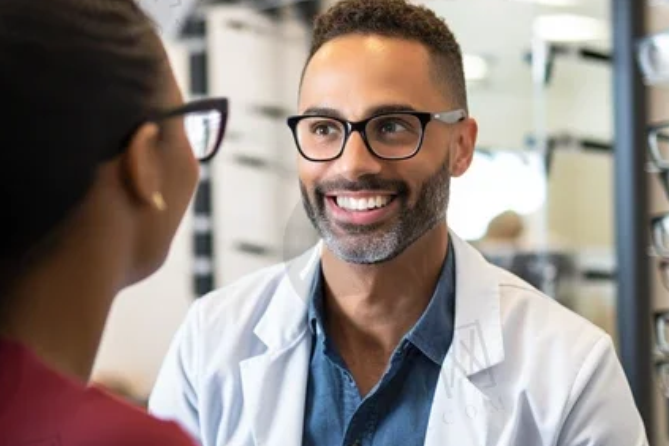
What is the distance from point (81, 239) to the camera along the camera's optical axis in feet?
1.41

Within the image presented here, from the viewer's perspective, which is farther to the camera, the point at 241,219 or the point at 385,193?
the point at 241,219

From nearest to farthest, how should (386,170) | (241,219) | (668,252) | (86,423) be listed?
(86,423), (386,170), (668,252), (241,219)

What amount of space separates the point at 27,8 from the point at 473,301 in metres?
0.57

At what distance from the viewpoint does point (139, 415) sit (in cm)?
41

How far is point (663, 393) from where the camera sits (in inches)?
44.6

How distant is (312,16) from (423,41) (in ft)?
2.53

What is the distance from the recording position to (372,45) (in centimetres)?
89

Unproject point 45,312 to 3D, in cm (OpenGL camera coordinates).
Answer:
(-11, -3, -43)

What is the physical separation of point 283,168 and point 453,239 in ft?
2.67

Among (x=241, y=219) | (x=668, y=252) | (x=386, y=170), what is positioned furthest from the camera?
(x=241, y=219)

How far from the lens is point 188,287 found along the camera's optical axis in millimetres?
1728

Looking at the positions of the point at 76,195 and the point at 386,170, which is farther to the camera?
the point at 386,170

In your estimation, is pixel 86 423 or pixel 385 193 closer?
pixel 86 423

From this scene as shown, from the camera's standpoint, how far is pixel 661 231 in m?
1.18

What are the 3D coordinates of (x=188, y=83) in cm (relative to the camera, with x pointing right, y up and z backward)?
(-24, 23, -179)

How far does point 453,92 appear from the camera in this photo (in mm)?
910

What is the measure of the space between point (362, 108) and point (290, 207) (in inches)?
33.3

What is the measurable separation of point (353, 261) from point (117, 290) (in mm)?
452

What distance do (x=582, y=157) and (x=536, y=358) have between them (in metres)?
0.52

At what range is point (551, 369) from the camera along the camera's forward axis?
0.86 m

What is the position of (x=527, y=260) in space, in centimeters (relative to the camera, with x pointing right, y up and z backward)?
(23, -5, -135)

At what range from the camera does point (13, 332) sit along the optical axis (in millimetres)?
418
